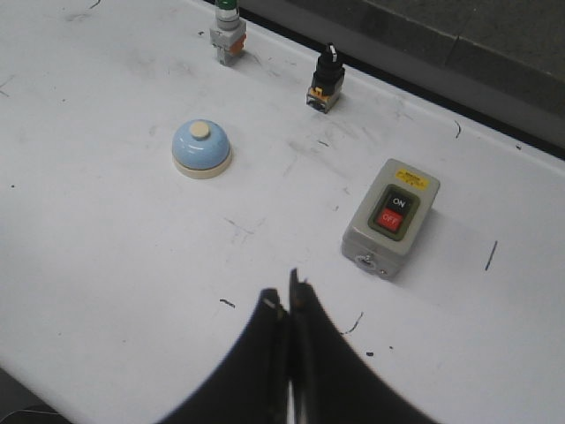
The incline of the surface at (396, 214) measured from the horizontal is 2°.
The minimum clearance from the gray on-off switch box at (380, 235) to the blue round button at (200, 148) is 142 millimeters.
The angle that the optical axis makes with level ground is 59°.
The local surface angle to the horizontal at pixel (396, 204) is 0°.
